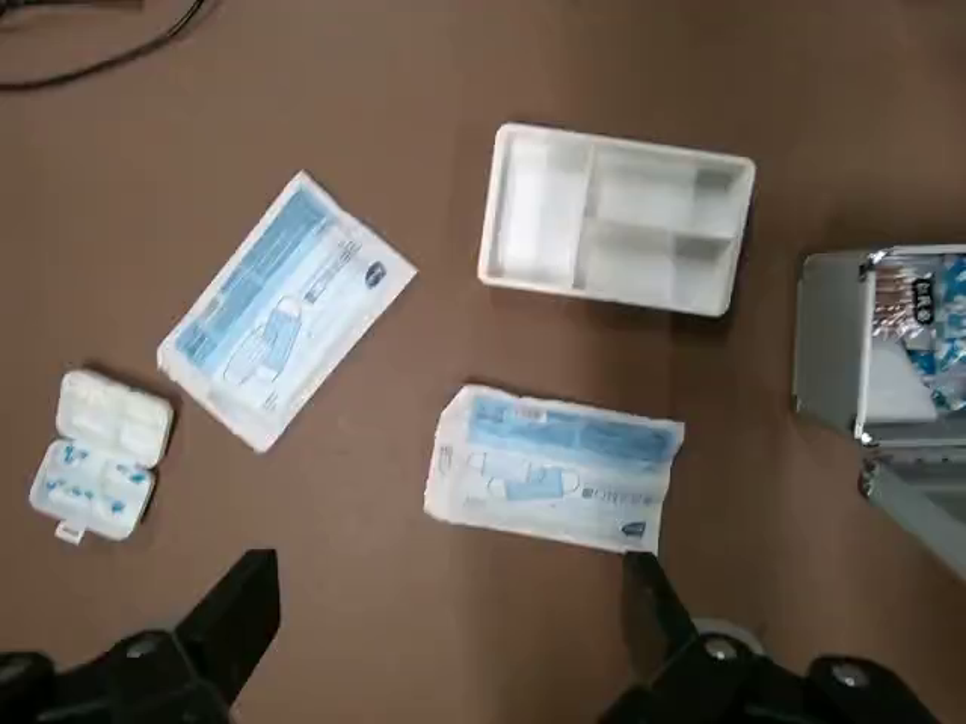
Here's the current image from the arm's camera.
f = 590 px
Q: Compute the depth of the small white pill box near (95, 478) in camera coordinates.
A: ~60.0 cm
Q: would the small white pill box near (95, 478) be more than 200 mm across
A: no
